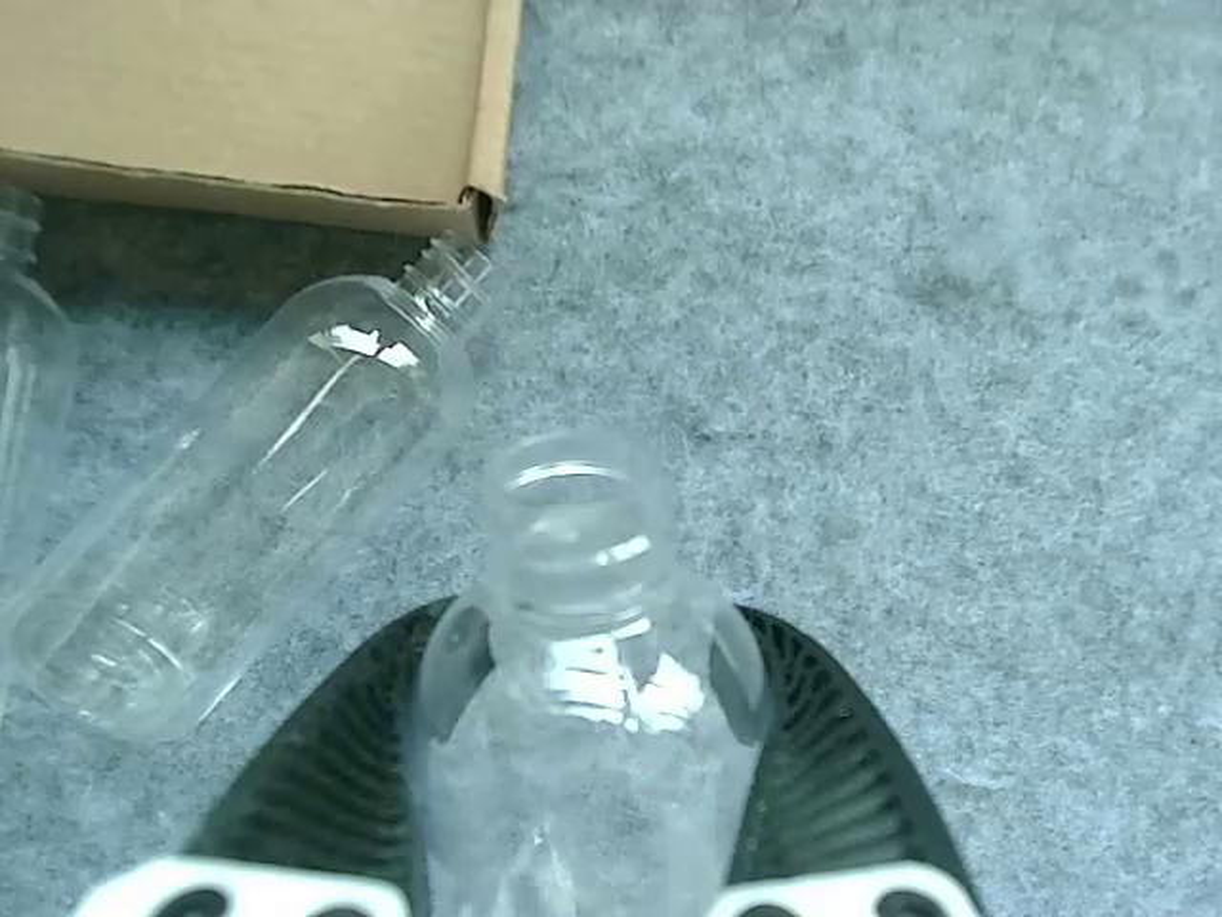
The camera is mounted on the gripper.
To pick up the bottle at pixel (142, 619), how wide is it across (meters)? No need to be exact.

around 0.04 meters

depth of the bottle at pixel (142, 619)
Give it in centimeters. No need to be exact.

around 19 centimeters

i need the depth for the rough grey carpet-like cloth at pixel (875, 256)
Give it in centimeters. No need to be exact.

around 20 centimeters

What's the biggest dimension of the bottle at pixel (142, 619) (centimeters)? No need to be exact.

around 13 centimeters

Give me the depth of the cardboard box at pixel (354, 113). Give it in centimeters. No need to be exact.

around 19 centimeters

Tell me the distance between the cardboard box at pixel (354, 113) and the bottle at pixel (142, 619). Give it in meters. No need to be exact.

around 0.12 meters

